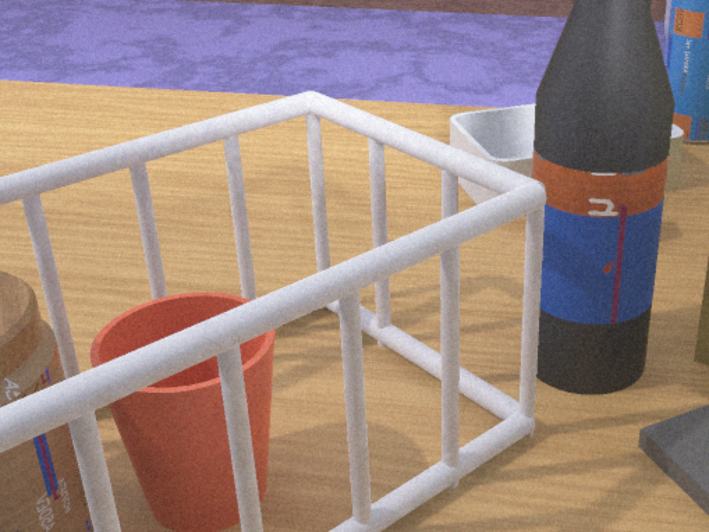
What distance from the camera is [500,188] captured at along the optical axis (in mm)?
374

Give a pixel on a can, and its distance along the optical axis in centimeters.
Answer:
(705,42), 66.1 centimeters

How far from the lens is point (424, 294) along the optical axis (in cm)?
53.4

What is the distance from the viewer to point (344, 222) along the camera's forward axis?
0.617 m

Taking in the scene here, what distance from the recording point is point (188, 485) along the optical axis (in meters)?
0.368

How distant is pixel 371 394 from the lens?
1.499 feet

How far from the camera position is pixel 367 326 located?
49.2 centimetres

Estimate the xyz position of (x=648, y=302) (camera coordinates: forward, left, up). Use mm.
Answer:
(434, -137, -17)

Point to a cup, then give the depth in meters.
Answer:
(188, 418), 0.348 meters

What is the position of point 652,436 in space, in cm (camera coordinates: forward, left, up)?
(40.2, -12.8, -7.4)

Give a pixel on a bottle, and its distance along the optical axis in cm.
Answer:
(603, 155), 38.6 cm

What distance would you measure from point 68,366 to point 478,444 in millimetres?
184

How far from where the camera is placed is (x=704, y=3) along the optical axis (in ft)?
2.129

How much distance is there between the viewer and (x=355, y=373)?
1.093ft

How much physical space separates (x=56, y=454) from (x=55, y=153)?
1.415 feet

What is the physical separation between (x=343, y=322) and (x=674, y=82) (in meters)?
0.465
